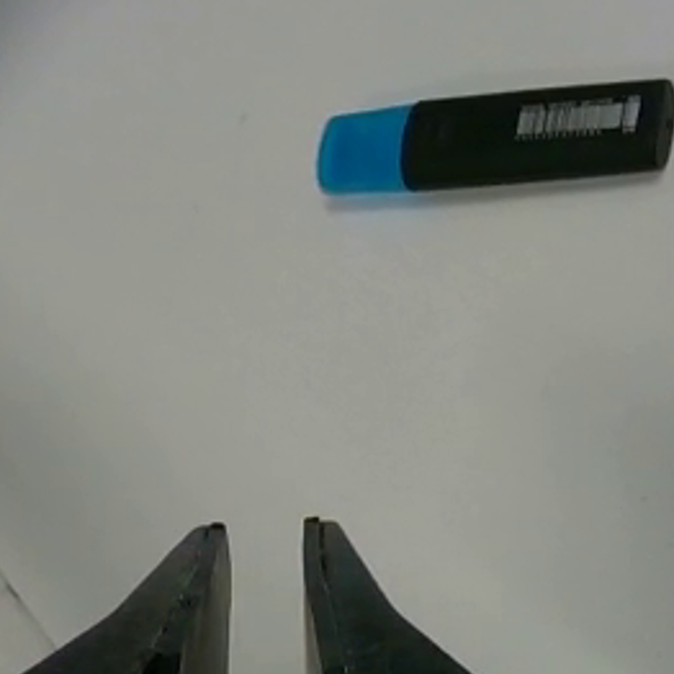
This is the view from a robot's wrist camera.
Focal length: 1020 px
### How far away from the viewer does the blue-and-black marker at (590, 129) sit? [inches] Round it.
10 in

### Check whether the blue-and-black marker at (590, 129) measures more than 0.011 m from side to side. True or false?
true

